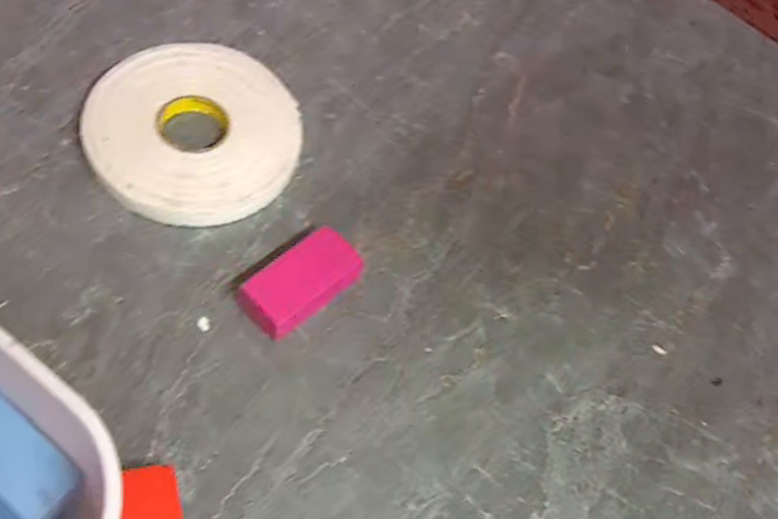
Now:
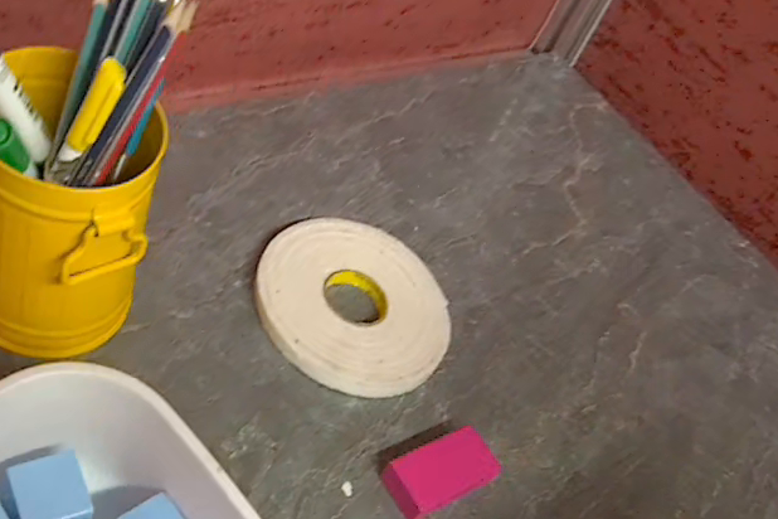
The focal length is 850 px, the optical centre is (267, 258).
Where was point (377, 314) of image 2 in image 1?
[219, 135]
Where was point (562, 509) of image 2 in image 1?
[440, 285]
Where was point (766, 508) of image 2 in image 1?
[665, 228]
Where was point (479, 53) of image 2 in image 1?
out of view
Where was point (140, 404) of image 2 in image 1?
out of view
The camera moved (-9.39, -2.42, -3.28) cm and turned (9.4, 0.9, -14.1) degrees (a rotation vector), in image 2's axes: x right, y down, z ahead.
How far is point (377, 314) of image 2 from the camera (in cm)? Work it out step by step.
Match in image 1: (219, 135)
Lens distortion: small
With the camera's turn undone = (219, 135) rotated by (-9.4, -0.9, 14.1) degrees = (220, 264)
Parallax in x = 220 - 377 = -157 px
Pixels from centre = 220 - 267 = -47 px
Depth = (focal length * move right - pixels from centre * move ahead) / parallax = (850 * (-9.39) - (-47) * (-3.28)) / (-157) = (-7981.5 - 154.16) / (-157) = -8135.66 / (-157) = 51.8 cm
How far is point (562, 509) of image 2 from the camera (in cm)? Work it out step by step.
Match in image 1: (440, 285)
Lens distortion: small, but non-square pixels can throw off triangulation
Depth ~ 46.8 cm
